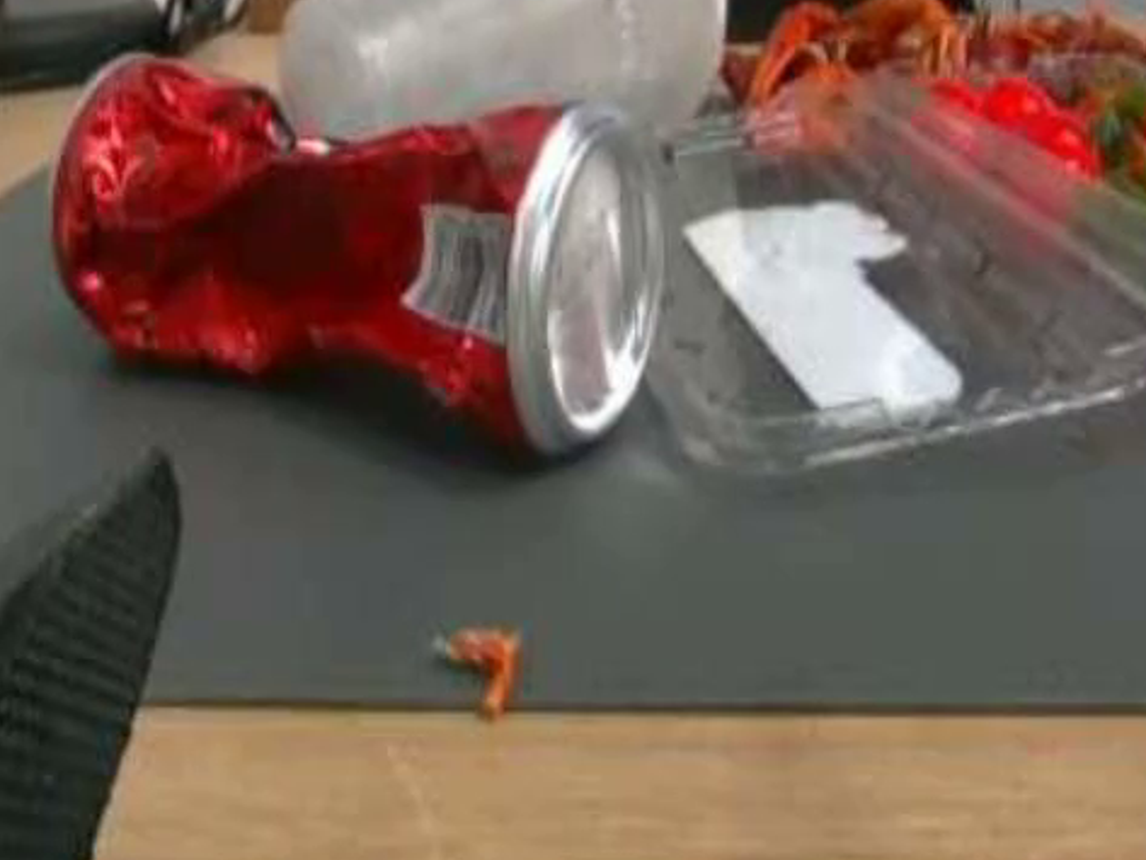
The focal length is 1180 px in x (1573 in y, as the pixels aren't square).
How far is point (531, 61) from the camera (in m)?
0.38
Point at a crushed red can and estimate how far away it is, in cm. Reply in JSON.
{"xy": [478, 253], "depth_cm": 23.3}
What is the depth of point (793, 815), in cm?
15.6
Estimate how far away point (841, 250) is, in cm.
33.0
